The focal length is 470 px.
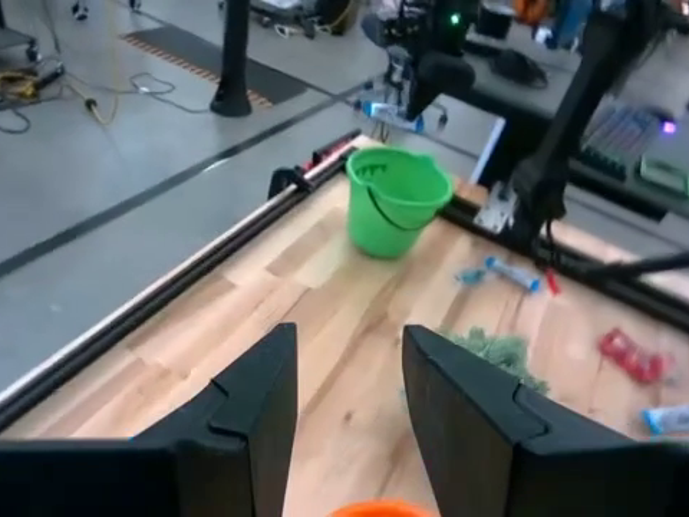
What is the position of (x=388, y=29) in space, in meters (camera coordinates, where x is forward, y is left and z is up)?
(0.559, -0.051, 0.273)

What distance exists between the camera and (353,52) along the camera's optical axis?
4224 mm

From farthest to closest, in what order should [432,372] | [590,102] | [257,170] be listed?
1. [257,170]
2. [590,102]
3. [432,372]

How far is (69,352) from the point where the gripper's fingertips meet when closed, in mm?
512

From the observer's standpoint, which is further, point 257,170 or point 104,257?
point 257,170

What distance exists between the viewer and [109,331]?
540 millimetres

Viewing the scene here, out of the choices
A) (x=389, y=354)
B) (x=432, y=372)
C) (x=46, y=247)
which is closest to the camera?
(x=432, y=372)

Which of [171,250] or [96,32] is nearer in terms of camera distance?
[171,250]

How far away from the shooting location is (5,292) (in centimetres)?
153.0

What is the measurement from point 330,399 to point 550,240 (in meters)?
0.537

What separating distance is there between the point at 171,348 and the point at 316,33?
444.2cm

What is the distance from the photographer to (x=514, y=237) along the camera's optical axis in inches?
34.15

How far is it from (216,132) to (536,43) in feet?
5.901

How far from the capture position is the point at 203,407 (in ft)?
0.214

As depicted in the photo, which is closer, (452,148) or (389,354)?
(389,354)

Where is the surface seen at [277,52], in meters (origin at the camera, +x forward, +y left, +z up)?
(3.828, 0.560, 1.708)

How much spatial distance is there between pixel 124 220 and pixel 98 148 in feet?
2.033

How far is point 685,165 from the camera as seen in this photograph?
1138 mm

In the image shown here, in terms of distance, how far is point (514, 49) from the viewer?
1292 mm

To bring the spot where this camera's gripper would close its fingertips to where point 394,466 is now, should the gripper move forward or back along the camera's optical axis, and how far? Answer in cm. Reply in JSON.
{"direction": "forward", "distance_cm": 40.0}

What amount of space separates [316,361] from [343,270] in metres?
0.182

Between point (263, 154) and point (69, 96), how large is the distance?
122.2 cm

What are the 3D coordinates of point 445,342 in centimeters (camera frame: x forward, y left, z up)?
(9.7, -2.0, -1.7)

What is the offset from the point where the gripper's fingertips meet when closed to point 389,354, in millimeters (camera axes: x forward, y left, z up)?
(517, -57, -108)

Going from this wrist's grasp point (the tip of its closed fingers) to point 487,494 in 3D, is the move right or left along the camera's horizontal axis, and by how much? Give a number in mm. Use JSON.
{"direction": "right", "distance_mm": 19}

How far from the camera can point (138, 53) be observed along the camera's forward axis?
10.639 ft

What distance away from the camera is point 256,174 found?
2.402m
